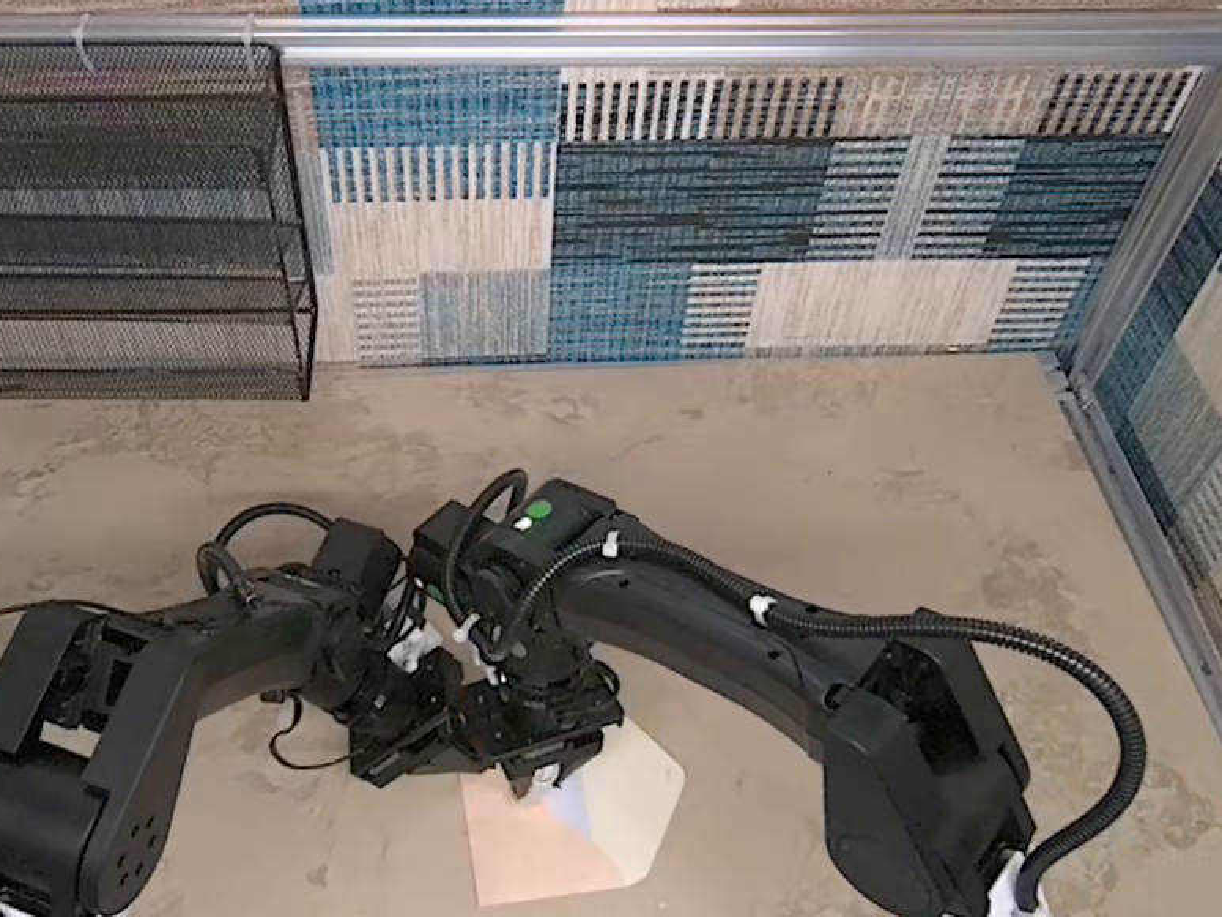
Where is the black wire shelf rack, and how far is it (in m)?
(63, 218), 1.114 m
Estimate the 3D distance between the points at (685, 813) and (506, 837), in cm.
14.0
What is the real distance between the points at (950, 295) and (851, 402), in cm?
15.0
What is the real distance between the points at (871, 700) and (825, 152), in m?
0.684
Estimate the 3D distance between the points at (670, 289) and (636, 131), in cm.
18.5
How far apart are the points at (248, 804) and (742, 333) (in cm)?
68.8
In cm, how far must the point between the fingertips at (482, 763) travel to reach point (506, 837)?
6.2
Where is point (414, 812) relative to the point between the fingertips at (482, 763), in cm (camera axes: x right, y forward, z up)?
-5.3, -1.3, -3.5
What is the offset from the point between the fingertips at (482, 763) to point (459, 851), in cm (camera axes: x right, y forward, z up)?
-1.8, -3.4, -6.0
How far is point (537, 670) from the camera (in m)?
0.753
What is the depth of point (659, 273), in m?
1.185
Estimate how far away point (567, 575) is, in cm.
65.3
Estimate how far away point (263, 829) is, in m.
0.929
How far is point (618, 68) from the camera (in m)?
1.011
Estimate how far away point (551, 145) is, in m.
1.073
